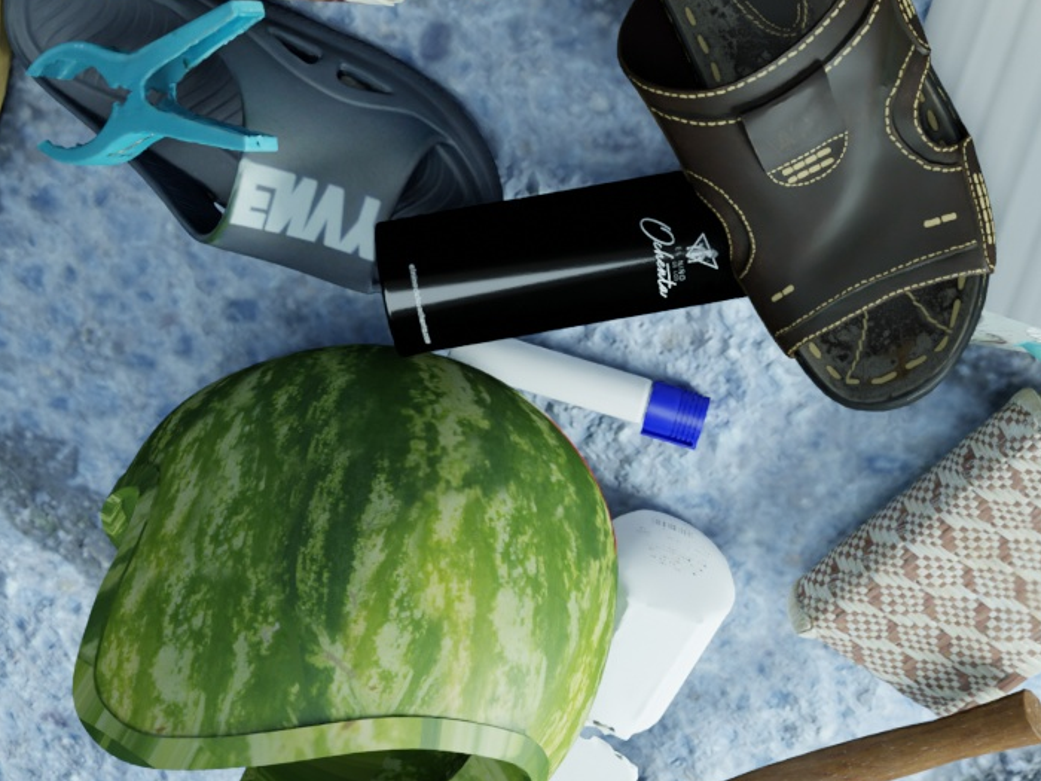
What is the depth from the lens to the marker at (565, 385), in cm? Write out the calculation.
Edges: (447, 351), (704, 423)
True size across the view ~ 13.5 cm
Size in pixels = sqrt((704 - 447)**2 + (423 - 351)**2) = 267 px
Focal length ~ 1360 px
Distance = focal length * true size / size in pixels = 1360 * 13.5 / 267 = 68.8 cm
